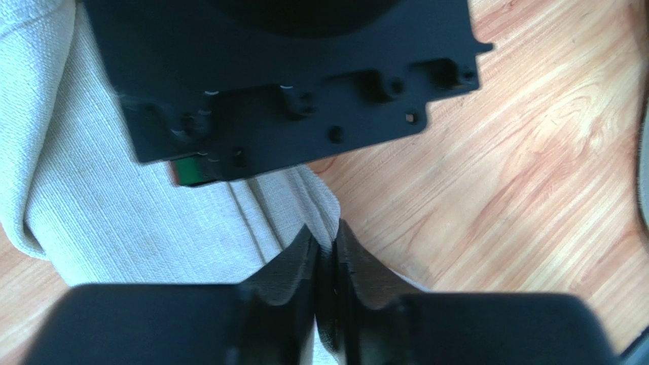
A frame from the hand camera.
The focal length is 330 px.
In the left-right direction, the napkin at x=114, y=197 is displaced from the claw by 3.8 inches to the left.
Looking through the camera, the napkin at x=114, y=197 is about 5.7 inches away.
